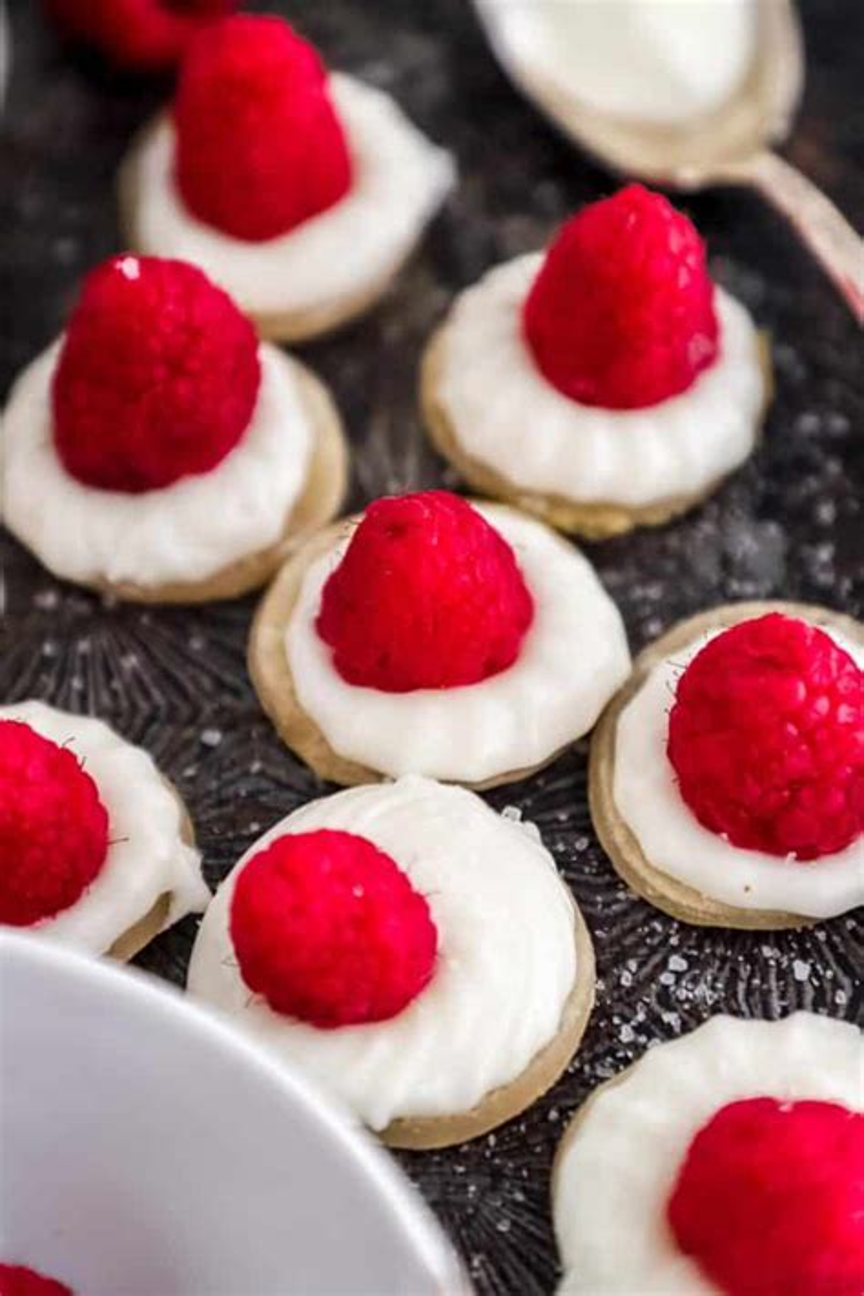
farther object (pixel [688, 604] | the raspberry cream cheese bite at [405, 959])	Pixel [688, 604].
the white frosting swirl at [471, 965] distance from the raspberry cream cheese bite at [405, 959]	0.9 cm.
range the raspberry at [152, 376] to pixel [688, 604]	6.1 cm.
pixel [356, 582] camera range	26.8 cm.
